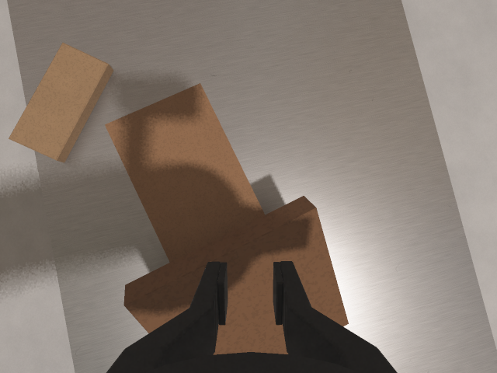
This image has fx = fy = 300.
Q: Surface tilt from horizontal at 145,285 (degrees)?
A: about 57°
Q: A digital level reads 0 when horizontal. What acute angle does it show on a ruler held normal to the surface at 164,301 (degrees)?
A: about 57°
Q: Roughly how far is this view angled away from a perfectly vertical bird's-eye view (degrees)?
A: about 7°
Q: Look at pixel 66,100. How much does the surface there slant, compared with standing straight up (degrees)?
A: about 90°
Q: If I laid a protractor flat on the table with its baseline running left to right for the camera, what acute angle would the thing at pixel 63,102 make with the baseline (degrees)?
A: about 66°
